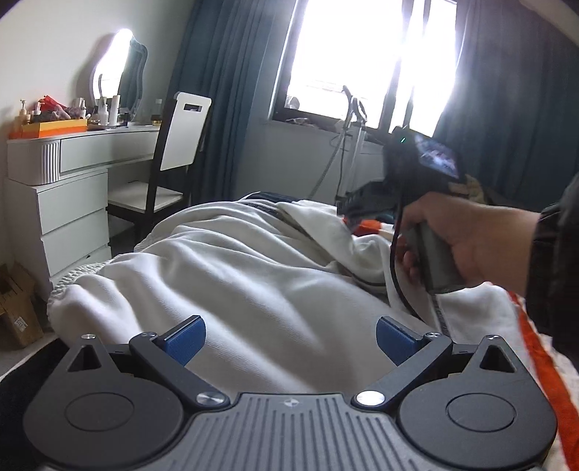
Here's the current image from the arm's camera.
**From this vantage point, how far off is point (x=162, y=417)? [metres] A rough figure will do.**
0.05

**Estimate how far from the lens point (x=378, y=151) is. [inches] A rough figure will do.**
64

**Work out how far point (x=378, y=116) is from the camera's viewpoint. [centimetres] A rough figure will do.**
170

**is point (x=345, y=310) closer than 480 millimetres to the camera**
Yep

